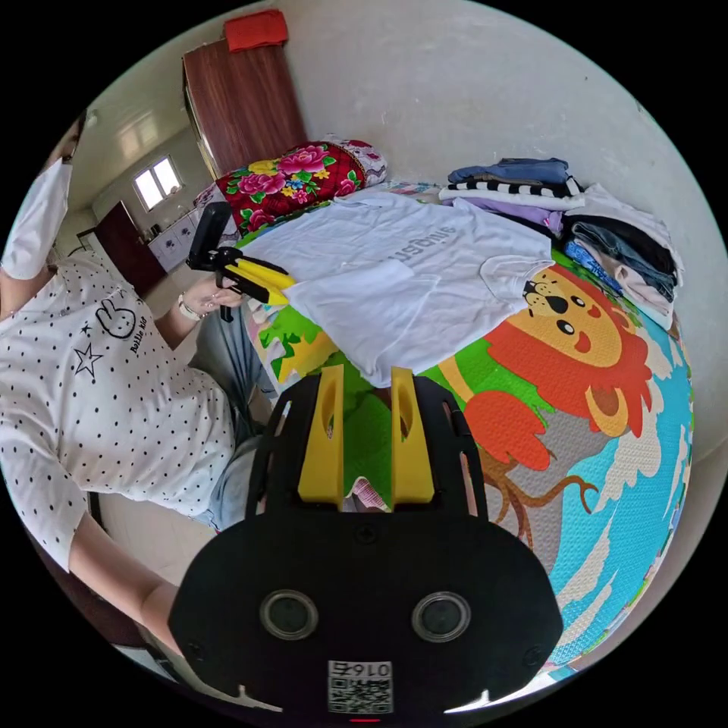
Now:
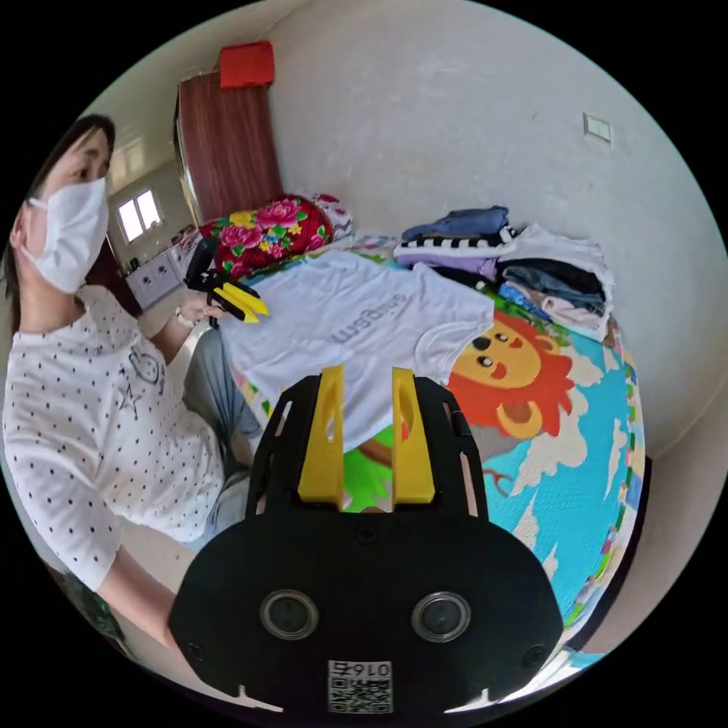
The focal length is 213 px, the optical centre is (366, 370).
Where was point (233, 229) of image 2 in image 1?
[252, 177]
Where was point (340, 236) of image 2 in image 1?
[373, 183]
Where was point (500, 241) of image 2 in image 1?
[566, 193]
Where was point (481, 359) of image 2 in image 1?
[562, 324]
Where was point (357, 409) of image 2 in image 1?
hidden
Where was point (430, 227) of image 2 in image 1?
[482, 169]
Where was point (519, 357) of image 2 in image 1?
[600, 329]
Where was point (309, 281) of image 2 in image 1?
[342, 218]
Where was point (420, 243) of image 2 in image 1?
[471, 186]
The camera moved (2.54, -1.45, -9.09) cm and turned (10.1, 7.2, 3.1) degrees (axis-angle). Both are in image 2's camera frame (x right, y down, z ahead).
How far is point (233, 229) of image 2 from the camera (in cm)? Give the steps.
Match in image 1: (252, 177)
Lens distortion: too large to triangulate
Depth ≈ 75.5 cm
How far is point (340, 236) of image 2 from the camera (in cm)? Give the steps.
Match in image 1: (373, 183)
Lens distortion: too large to triangulate
Depth ≈ 98.9 cm
